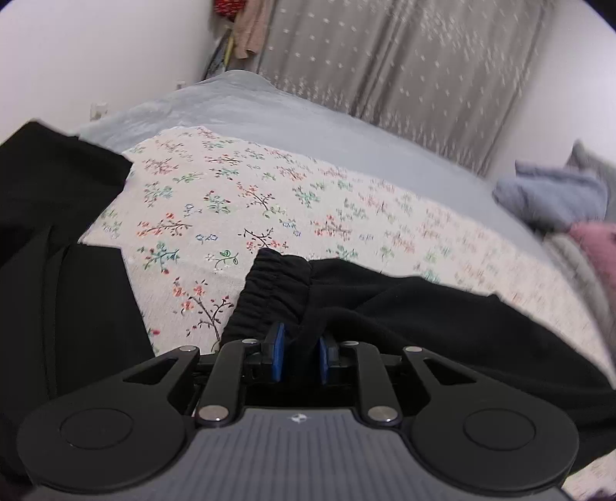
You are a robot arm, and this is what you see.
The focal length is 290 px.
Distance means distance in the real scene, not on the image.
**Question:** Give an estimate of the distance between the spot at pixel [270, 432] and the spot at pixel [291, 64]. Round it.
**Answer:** 2.31 m.

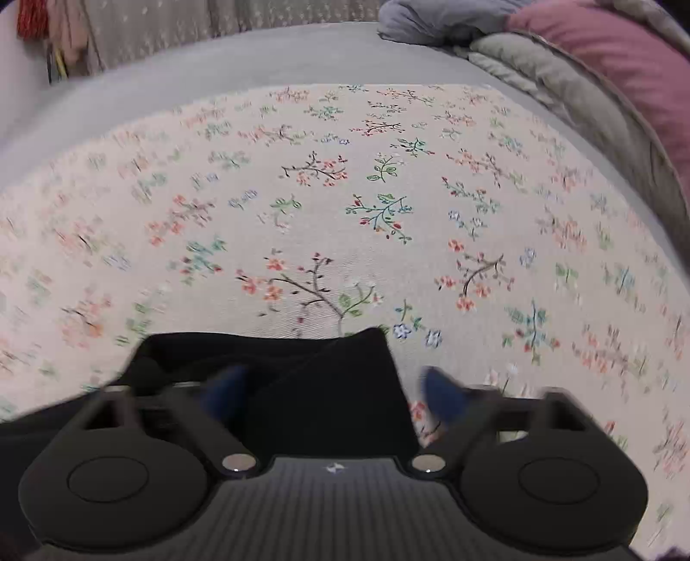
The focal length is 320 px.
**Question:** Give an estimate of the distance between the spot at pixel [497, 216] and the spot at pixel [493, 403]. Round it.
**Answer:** 0.18 m.

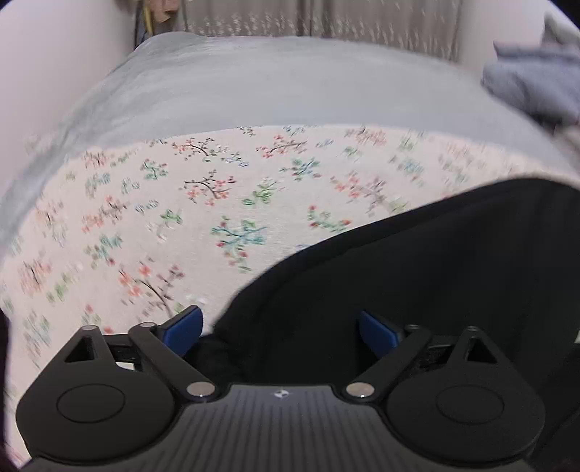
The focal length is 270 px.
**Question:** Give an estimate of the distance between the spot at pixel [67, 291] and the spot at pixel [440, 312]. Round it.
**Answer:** 0.29 m.

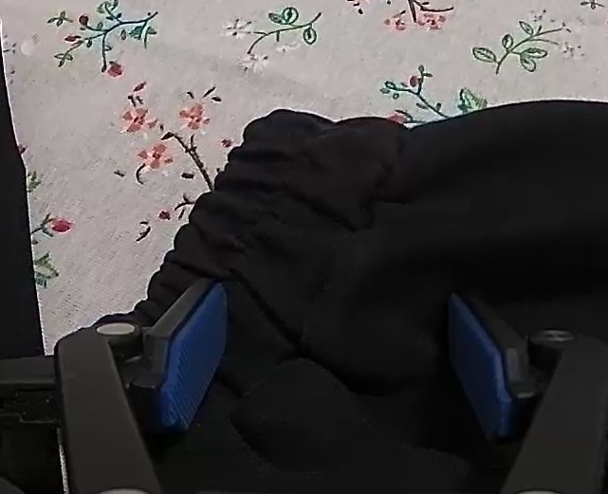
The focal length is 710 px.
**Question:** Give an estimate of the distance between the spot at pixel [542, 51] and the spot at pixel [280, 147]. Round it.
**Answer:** 0.13 m.

